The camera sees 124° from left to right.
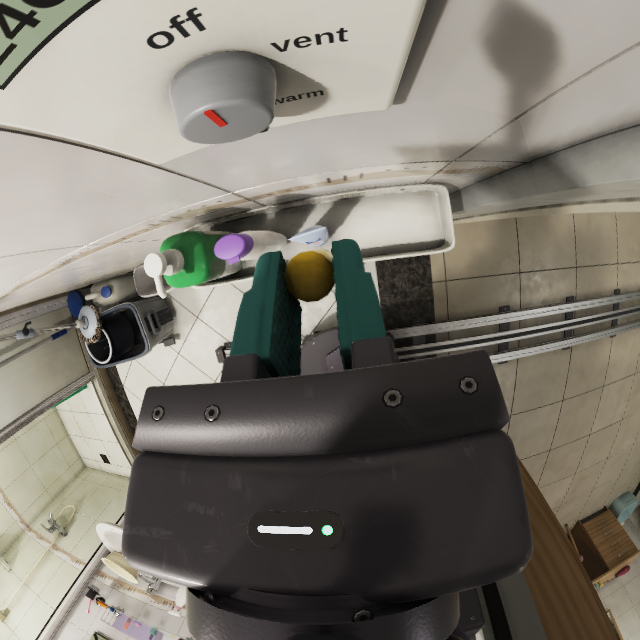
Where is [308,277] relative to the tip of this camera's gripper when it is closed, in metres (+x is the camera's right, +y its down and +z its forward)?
(-0.002, 0.002, -0.017)

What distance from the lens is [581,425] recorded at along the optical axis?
53.23 inches

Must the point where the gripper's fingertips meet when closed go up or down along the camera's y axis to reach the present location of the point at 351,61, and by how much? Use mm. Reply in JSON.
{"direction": "up", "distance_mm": 69}

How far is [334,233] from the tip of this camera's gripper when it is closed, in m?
0.357

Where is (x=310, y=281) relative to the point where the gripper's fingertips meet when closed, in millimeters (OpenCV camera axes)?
(-1, 3, -17)

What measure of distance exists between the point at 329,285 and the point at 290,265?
0.017 meters

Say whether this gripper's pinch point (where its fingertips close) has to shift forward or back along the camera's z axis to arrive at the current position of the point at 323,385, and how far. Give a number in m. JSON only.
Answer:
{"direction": "back", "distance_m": 0.063}

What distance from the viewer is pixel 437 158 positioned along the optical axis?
0.850 ft

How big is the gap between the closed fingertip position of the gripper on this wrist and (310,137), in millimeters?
118

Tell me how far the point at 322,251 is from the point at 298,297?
0.029 m

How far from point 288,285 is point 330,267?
18 mm

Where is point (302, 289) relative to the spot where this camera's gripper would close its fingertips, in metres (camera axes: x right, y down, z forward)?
(-0.005, 0.006, -0.016)

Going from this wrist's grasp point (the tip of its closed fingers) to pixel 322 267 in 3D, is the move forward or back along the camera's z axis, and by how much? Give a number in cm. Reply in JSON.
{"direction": "back", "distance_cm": 1.9}

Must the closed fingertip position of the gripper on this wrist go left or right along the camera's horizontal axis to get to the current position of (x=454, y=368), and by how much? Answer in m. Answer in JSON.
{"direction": "right", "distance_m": 0.033}

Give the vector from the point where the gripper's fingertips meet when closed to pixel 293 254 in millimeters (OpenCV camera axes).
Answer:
(-42, -90, 350)

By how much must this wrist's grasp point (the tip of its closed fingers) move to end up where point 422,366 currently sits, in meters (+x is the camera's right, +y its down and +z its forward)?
(0.026, 0.029, -0.065)

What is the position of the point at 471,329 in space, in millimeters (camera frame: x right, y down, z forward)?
(714, 45, 1267)

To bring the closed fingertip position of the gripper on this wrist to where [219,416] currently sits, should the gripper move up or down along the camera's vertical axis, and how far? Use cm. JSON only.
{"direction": "down", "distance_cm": 4.2}

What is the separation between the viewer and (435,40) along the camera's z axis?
7.0cm

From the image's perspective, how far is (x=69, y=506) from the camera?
1.327 m
